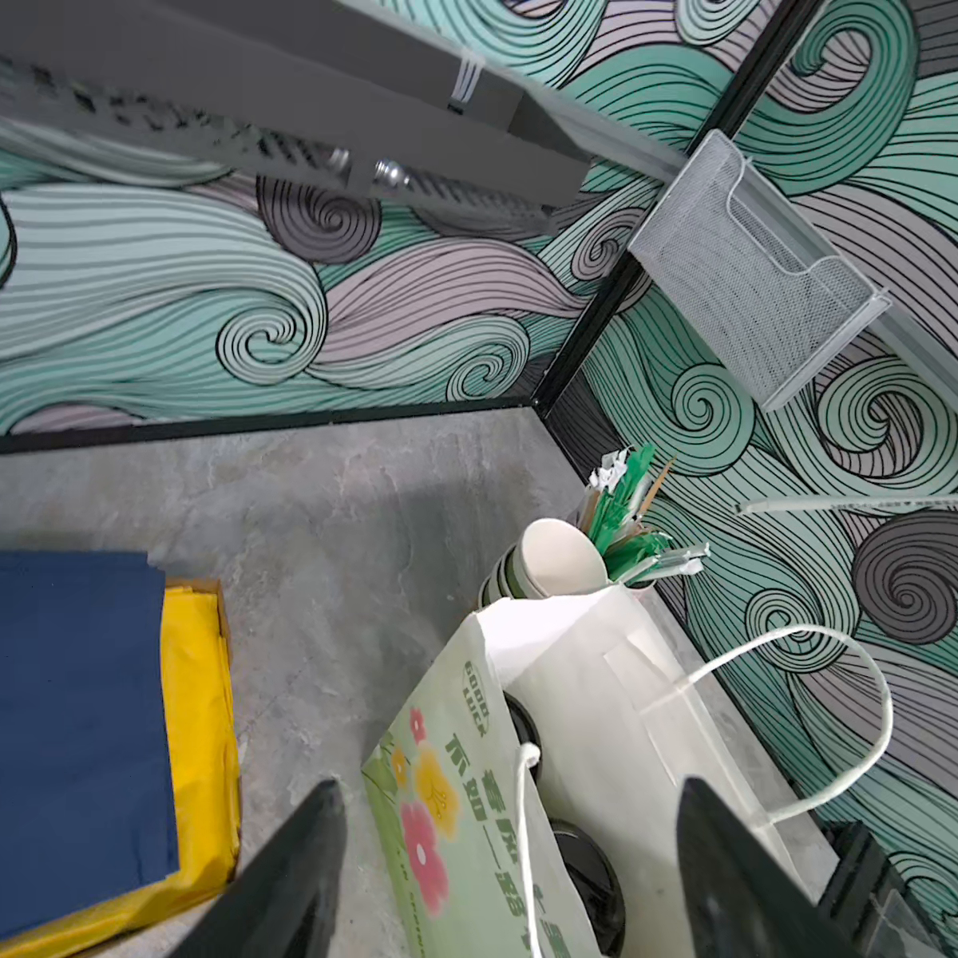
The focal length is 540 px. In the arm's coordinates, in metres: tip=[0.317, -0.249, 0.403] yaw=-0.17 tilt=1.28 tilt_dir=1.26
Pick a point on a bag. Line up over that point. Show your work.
Bag: at (586, 663)
Spot straight below the gripper: below the image
Offset right in the image: about 0.150 m
Offset up in the image: about 0.153 m
Image right, in the arm's axes = (cos(yaw), sin(yaw)) = (cos(-0.17), sin(-0.17)) = (0.986, -0.169)
Image up, in the arm's axes = (-sin(yaw), cos(yaw)) = (0.169, 0.986)
Move = offset right * image right + offset up * image up = 0.150 * (0.986, -0.169) + 0.153 * (0.169, 0.986) = (0.174, 0.126) m
Goal = tip + move = (0.317, -0.249) + (0.174, 0.126) = (0.491, -0.123) m
Length of the move = sqrt(0.174^2 + 0.126^2) = 0.215 m
Already lined up (within 0.02 m)? 0.215 >= 0.02, so no
